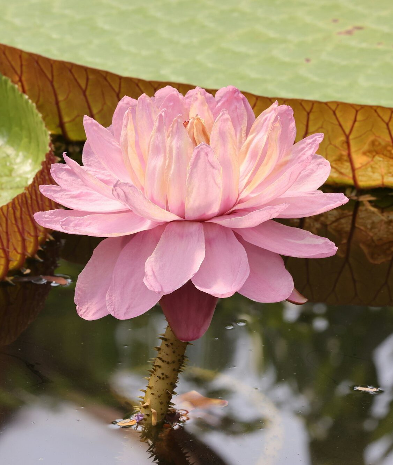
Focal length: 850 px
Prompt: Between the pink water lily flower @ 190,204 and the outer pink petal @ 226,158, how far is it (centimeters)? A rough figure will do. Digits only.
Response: 5

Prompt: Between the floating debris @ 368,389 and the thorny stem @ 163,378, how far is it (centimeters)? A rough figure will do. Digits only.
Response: 20

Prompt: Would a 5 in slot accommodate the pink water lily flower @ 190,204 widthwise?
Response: nope

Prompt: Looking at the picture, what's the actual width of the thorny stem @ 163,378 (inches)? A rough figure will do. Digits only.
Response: 1

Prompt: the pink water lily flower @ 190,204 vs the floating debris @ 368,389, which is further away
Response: floating debris

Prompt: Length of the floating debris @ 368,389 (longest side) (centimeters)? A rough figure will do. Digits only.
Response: 3

